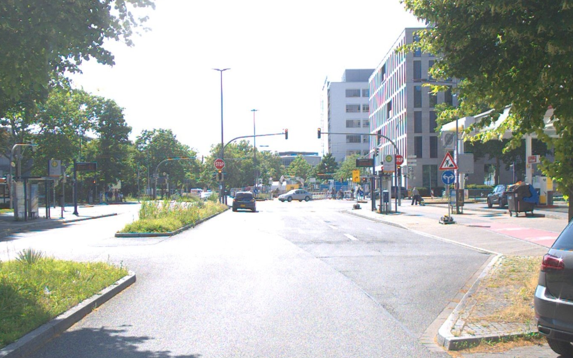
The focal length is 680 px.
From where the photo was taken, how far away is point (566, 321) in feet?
18.8

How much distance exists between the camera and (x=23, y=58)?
30.8 feet

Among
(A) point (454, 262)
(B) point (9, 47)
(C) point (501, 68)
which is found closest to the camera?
(B) point (9, 47)

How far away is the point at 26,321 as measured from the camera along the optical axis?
23.0 ft

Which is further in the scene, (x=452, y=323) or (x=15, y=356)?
(x=452, y=323)

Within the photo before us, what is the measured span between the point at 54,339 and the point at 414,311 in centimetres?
434

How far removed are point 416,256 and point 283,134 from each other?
43928 mm

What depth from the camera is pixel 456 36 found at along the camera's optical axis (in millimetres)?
9456

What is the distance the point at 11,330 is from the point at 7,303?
117 centimetres

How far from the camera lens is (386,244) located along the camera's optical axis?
65.7ft

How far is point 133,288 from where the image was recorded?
10.6 m

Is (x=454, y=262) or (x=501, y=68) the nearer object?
(x=501, y=68)

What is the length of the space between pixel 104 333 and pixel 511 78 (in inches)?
265

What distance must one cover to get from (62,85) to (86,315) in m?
3.27

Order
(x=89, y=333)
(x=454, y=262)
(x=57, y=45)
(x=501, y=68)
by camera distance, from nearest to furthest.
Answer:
1. (x=89, y=333)
2. (x=57, y=45)
3. (x=501, y=68)
4. (x=454, y=262)

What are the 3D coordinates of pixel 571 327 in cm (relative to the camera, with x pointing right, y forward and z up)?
(240, 572, -119)

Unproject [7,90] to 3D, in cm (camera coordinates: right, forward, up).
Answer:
(-386, 949, 116)

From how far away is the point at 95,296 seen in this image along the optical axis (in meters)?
9.09

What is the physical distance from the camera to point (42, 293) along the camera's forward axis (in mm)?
8560

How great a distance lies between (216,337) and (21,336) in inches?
75.7

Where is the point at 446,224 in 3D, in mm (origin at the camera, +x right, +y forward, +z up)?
(6858, 29317, -1860)

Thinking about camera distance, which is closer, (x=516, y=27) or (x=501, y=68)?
(x=516, y=27)

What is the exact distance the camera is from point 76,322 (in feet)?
25.5
